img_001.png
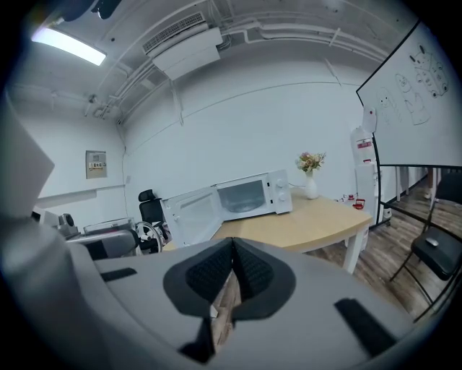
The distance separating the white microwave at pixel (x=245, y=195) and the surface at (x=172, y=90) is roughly 2.26 metres.
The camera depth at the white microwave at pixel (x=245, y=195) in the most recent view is 0.77 metres.
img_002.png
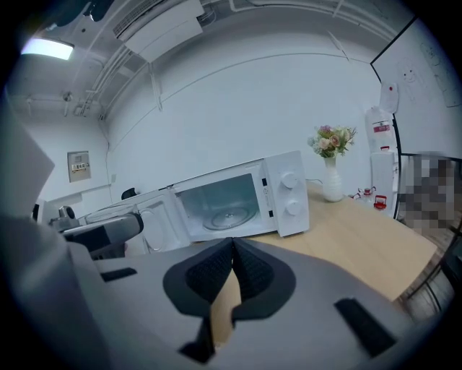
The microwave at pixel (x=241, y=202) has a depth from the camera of 0.61 metres.
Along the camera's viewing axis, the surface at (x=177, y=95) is 1.08 metres out.
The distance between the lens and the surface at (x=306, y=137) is 0.89 metres.
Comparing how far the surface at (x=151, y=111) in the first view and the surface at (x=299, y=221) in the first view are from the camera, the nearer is the surface at (x=299, y=221) in the first view.
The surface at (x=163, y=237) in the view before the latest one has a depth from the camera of 1.44 metres.
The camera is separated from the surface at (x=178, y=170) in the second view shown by 1.25 metres.
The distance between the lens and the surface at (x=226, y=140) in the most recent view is 1.06 metres.
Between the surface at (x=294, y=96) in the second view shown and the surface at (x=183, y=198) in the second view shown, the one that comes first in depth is the surface at (x=183, y=198) in the second view shown.
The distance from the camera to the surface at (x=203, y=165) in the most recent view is 1.17 metres.
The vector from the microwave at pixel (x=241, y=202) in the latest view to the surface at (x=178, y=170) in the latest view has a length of 0.99 metres.
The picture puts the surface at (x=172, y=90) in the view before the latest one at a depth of 1.47 metres.
